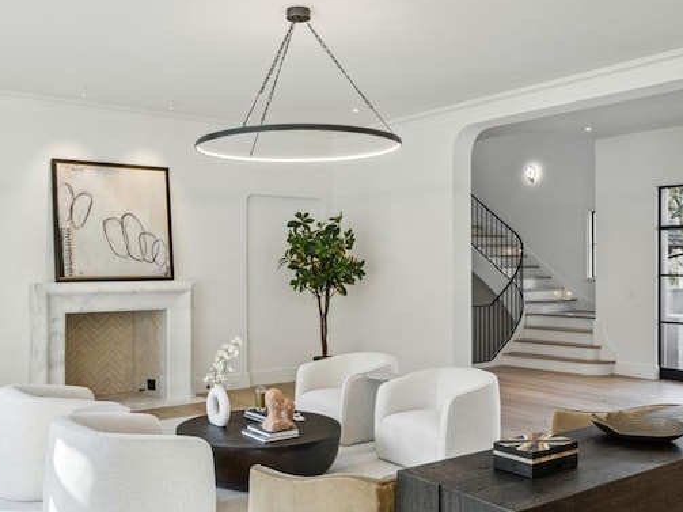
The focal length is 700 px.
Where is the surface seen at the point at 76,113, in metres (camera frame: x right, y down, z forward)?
(-2.67, -1.44, 6.96)

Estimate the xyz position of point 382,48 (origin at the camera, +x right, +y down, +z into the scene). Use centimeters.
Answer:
(31, -156, 526)

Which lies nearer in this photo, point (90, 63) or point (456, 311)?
point (90, 63)

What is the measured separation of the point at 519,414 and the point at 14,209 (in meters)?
5.22

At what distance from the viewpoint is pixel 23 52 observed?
17.3 feet

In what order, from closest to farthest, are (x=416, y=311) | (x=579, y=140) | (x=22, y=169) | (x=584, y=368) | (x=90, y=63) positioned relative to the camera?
(x=90, y=63) < (x=22, y=169) < (x=416, y=311) < (x=584, y=368) < (x=579, y=140)

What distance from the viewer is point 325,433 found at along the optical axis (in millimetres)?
4513

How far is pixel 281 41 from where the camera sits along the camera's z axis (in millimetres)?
5042

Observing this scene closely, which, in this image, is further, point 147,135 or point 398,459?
point 147,135

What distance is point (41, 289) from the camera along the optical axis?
6592 millimetres

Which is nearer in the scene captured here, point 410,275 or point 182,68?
point 182,68

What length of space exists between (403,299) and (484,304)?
3.22m

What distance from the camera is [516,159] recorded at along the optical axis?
39.5 feet

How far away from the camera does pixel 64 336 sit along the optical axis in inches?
266

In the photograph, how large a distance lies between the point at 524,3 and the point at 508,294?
7.13 meters

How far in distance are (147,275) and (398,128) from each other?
3242 millimetres

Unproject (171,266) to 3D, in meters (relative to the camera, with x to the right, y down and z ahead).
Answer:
(-1.83, 0.12, 7.48)

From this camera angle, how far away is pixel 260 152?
823 centimetres

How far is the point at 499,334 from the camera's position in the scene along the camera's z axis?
10.9 metres

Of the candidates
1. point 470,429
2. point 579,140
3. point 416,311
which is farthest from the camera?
point 579,140

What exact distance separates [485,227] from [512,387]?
4375mm

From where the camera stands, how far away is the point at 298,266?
26.1 feet

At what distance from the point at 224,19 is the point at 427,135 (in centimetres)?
356
